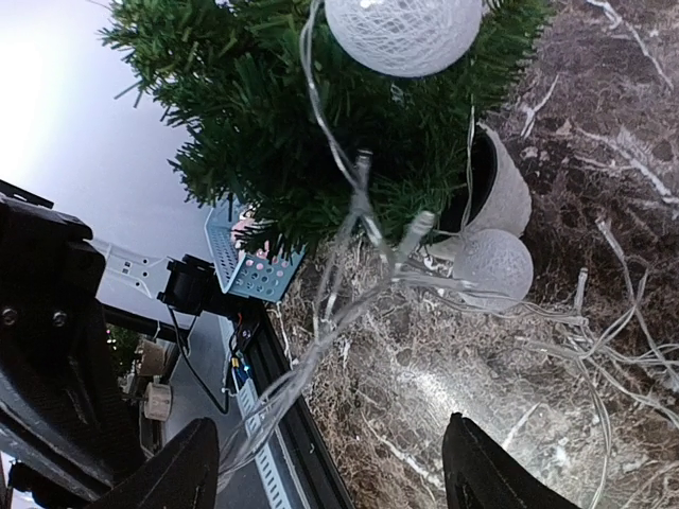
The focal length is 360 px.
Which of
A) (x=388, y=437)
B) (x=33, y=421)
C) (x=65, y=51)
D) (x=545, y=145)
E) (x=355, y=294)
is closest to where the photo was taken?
(x=33, y=421)

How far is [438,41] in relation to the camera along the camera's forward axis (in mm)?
96

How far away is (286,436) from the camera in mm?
384

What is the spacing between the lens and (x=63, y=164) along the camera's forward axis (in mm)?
557

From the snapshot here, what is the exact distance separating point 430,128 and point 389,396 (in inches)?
8.82

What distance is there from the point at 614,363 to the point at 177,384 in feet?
2.800

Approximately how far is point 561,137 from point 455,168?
0.489 ft

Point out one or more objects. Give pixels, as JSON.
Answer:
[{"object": "clear light string", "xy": [340, 244]}]

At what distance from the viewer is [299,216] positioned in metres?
0.158

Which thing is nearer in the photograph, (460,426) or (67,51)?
(460,426)

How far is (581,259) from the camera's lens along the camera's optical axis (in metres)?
0.199

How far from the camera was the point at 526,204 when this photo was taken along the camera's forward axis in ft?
0.773

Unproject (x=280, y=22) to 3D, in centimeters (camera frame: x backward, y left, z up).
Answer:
(-11.8, 1.9, 8.8)

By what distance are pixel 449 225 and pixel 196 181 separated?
145 millimetres

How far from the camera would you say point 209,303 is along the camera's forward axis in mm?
545

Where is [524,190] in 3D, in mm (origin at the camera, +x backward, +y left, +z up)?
(-234, -140, 47)

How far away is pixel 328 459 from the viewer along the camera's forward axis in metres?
0.320

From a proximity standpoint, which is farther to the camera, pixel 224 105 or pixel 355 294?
pixel 355 294
